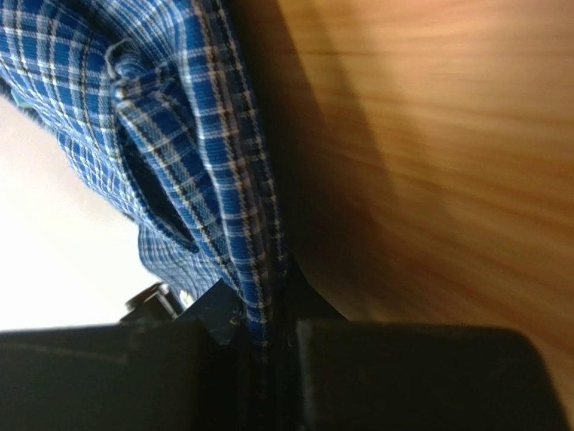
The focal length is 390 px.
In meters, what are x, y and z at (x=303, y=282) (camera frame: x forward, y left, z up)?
(0.106, -0.004, -0.018)

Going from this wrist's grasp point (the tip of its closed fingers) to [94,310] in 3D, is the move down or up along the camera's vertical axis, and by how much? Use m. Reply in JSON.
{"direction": "down", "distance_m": 0.153}

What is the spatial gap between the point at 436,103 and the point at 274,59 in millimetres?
40

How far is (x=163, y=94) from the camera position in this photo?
0.092 meters

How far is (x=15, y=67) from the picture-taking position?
10.5 cm

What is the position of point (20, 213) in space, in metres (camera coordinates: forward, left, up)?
(0.588, 0.423, 0.003)

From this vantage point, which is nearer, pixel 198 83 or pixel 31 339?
pixel 31 339

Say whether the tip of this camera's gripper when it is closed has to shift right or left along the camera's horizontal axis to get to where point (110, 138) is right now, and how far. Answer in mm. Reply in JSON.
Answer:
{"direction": "left", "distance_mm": 41}

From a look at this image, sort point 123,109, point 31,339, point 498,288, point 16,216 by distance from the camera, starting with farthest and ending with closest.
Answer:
point 16,216 > point 123,109 > point 498,288 > point 31,339

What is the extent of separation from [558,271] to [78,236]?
696 millimetres

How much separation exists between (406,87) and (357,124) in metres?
0.015

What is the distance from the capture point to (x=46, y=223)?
0.607 m

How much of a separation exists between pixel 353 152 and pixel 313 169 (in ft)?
0.066

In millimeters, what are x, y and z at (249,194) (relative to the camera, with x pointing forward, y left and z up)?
(88, 9, 5)

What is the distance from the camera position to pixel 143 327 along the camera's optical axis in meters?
0.034

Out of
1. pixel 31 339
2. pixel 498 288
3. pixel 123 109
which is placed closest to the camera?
pixel 31 339

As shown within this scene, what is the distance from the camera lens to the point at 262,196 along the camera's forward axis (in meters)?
0.093

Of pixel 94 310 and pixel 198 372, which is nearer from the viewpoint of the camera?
pixel 198 372

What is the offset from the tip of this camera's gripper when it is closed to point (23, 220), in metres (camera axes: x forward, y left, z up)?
(0.443, 0.413, 0.009)

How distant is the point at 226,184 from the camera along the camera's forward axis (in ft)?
0.284

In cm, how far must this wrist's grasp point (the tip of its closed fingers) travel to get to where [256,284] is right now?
5.9

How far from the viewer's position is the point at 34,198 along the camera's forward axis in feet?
1.938

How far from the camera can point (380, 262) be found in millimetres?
96

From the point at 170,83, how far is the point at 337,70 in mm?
45

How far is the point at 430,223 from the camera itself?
7.1 cm

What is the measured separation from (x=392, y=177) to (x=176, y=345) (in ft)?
0.170

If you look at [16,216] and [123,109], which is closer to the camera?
[123,109]
